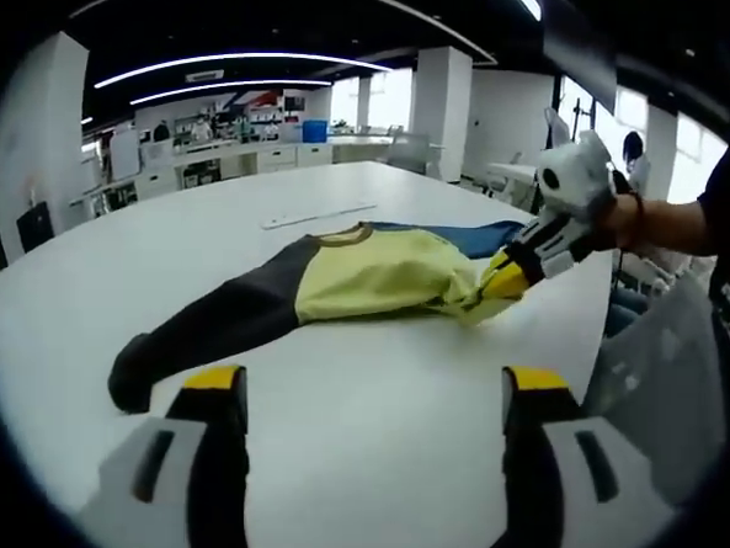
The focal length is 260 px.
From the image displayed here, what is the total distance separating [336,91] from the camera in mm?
6074

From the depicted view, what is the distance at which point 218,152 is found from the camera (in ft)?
7.018

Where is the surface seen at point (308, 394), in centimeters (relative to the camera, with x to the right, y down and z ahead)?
(-5.0, 10.7, 21.0)

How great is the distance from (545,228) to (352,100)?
726.7 cm

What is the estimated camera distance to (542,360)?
9.27 inches

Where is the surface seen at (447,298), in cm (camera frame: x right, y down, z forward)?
(9.6, 2.9, 29.3)

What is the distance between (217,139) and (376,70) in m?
4.180

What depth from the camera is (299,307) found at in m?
0.289

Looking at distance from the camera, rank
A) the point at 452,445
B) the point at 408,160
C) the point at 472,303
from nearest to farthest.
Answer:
the point at 452,445
the point at 472,303
the point at 408,160

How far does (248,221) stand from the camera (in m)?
0.540

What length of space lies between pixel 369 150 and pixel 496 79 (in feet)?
11.663

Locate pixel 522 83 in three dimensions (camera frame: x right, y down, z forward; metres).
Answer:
(3.028, -3.638, 3.279)

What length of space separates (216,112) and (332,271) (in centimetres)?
688.5

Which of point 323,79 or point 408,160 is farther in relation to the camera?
point 323,79

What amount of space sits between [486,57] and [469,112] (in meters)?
1.373

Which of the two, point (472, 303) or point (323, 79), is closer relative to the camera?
point (472, 303)

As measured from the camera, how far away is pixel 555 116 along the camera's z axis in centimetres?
61.8

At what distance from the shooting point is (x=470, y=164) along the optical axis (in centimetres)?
484.5

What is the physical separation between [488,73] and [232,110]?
584.7 centimetres

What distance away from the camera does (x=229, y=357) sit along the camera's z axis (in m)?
0.233

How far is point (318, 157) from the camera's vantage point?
2.392m

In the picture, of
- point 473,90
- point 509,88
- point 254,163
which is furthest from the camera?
point 473,90

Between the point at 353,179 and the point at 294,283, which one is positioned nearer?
the point at 294,283
